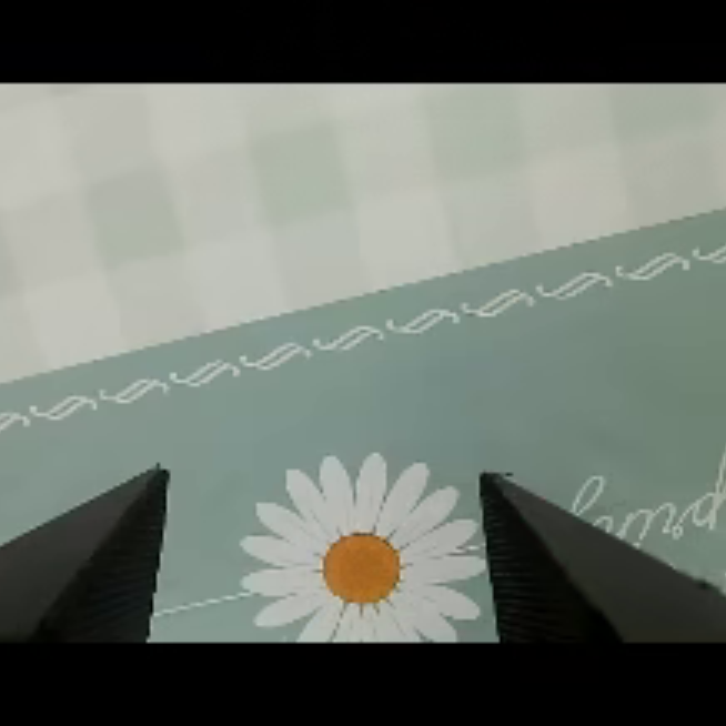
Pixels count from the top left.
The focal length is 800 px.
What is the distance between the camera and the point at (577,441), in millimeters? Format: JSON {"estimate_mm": 378}
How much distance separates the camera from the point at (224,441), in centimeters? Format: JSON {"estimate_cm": 37.6}
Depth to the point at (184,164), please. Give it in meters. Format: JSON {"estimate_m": 0.352}
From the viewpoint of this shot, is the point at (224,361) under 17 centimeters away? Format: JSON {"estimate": false}
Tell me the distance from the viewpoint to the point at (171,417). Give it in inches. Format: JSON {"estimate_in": 14.7}
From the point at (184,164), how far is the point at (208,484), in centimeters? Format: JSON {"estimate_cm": 14.9}
